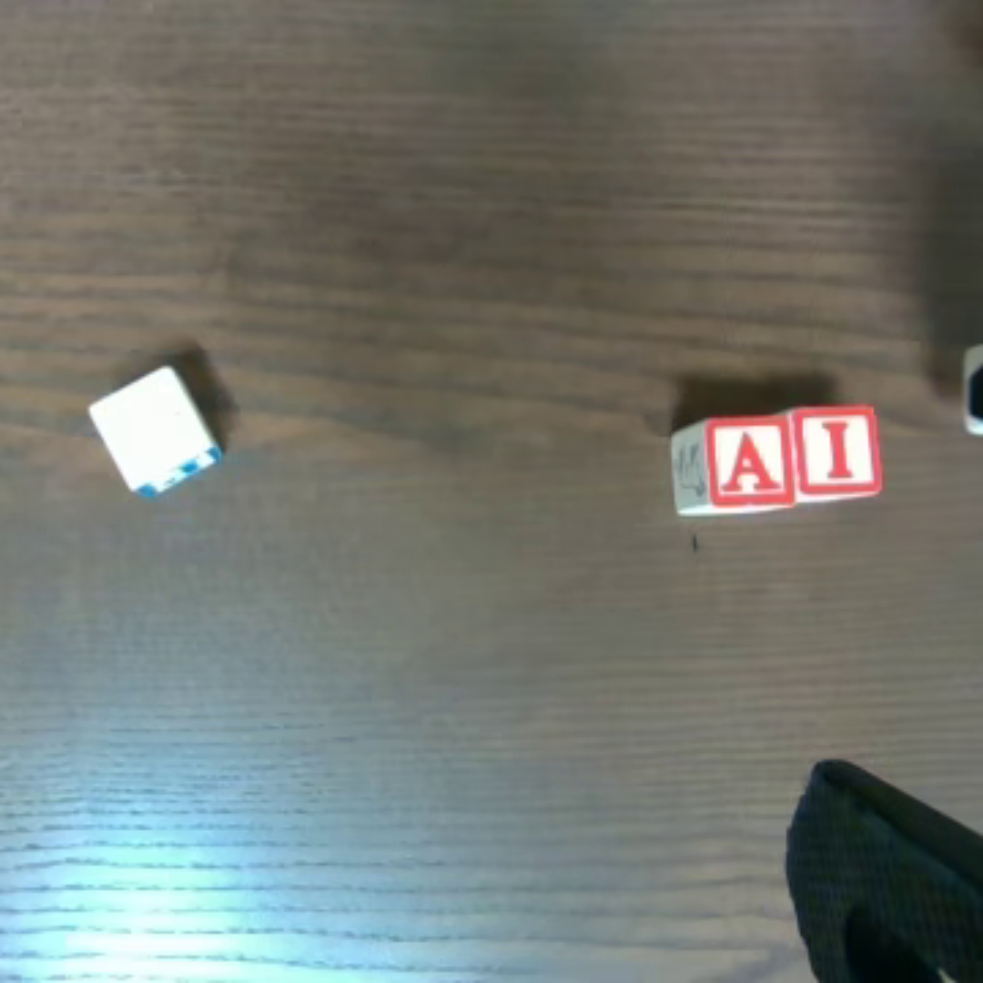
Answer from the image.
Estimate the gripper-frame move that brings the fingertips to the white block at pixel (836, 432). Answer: 15.3 cm to the right / 4.0 cm down / 20.3 cm forward.
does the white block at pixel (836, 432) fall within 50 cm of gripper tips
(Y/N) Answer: Y.
